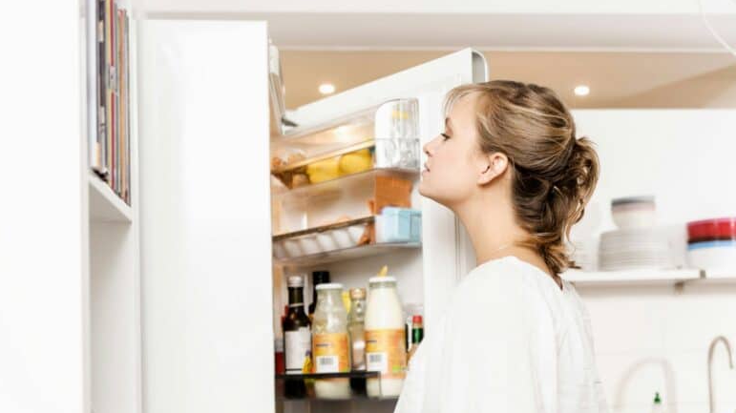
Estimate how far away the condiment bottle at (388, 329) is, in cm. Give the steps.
Endpoints: (383, 275), (388, 398)
Real span ≈ 24.1 cm
Span in pixels = √((388 - 383)² + (398 - 275)²) = 123 px
Focal length ≈ 1000 px
Depth = focal length · real span / span in pixels = 1000 · 24.1 / 123 = 195.9 cm
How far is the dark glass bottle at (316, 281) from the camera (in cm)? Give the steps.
Endpoints: (314, 270), (310, 317)
Real span ≈ 10.2 cm
Span in pixels = √((314 - 310)² + (317 - 270)²) = 47 px
Depth = focal length · real span / span in pixels = 1000 · 10.2 / 47 = 217.0 cm
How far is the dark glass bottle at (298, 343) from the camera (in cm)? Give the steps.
Endpoints: (296, 275), (296, 394)
Real span ≈ 25.7 cm
Span in pixels = 394 - 275 = 119 px
Depth = focal length · real span / span in pixels = 1000 · 25.7 / 119 = 216.0 cm
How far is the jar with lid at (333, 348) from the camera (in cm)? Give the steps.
Endpoints: (329, 283), (333, 399)
Real span ≈ 23.9 cm
Span in pixels = √((333 - 329)² + (399 - 283)²) = 116 px
Depth = focal length · real span / span in pixels = 1000 · 23.9 / 116 = 206.0 cm
